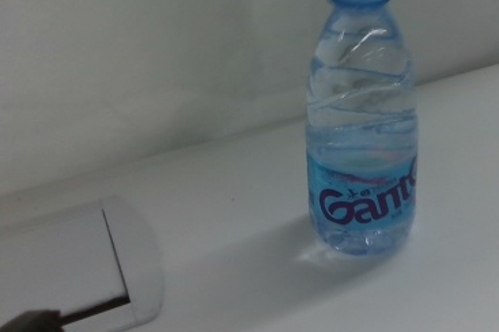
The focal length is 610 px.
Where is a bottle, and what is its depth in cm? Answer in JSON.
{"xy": [362, 129], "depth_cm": 32.9}
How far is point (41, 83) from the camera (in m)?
0.417
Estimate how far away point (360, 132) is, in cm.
32.9
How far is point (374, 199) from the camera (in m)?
0.342
